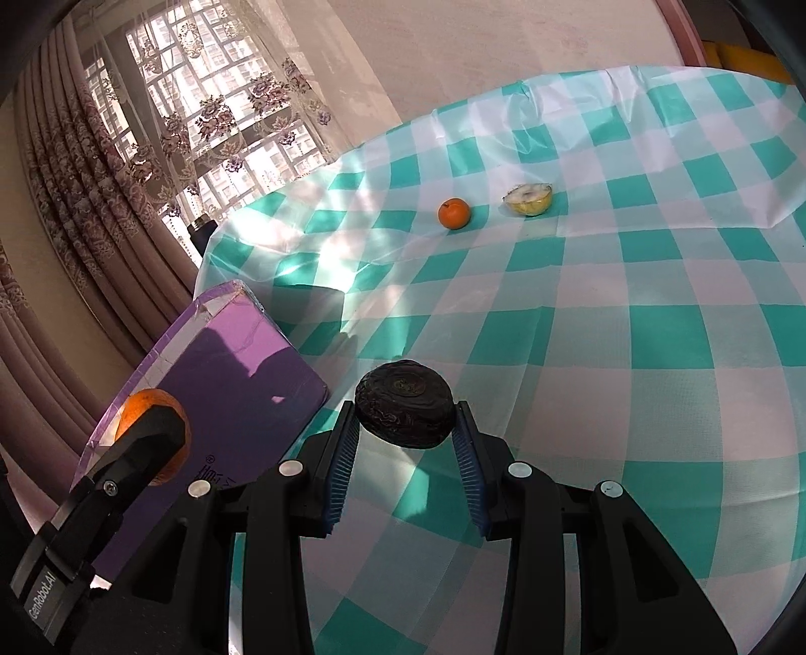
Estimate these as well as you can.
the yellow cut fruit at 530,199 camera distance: 31.7 centimeters.
